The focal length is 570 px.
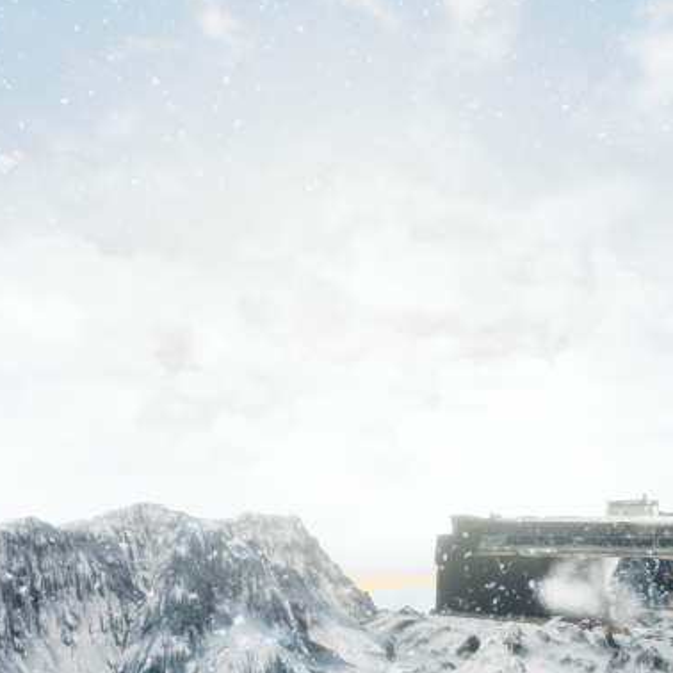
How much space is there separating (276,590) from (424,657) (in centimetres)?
643

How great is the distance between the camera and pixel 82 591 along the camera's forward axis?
71.3 feet

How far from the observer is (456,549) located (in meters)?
29.9

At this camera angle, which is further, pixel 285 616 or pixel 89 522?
pixel 89 522

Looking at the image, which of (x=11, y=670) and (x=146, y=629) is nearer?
(x=11, y=670)

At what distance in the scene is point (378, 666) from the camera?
2136 centimetres

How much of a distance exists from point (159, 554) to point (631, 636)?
20.2m

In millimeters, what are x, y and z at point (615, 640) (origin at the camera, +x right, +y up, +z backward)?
(10972, -12071, -21485)

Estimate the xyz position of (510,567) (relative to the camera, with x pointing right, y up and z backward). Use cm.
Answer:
(869, -1164, -2751)

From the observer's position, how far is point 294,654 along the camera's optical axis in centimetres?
2061

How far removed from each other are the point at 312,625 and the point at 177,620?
5941 mm

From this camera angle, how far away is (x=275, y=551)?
28.3 meters

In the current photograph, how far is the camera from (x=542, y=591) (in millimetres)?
26264

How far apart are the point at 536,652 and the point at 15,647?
59.3 ft

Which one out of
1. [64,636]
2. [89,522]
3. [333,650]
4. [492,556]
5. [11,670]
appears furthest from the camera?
[492,556]

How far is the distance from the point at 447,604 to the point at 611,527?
9.14 meters

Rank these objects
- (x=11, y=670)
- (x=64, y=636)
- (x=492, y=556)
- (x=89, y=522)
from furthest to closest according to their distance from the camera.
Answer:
1. (x=492, y=556)
2. (x=89, y=522)
3. (x=64, y=636)
4. (x=11, y=670)

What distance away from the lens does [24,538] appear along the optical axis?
71.2ft

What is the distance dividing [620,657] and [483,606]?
28.7 ft

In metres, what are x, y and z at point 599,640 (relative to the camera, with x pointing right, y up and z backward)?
(10.09, -11.77, -20.98)

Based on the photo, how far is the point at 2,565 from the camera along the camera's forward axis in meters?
20.4

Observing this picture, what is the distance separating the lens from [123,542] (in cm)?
2568

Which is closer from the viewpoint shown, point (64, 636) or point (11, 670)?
point (11, 670)
